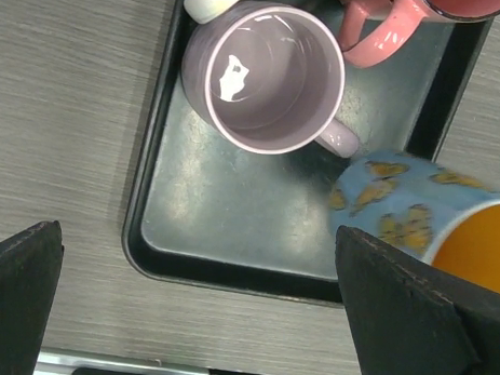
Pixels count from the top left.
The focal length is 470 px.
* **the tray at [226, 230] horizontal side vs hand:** right
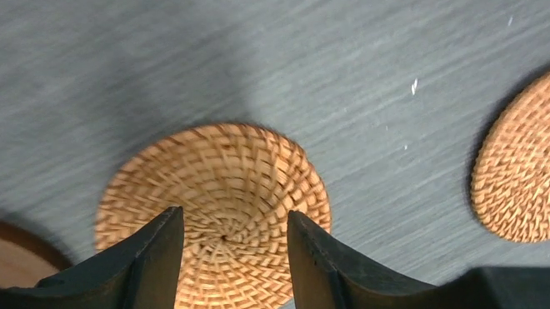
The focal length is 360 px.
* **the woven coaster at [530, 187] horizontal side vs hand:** right
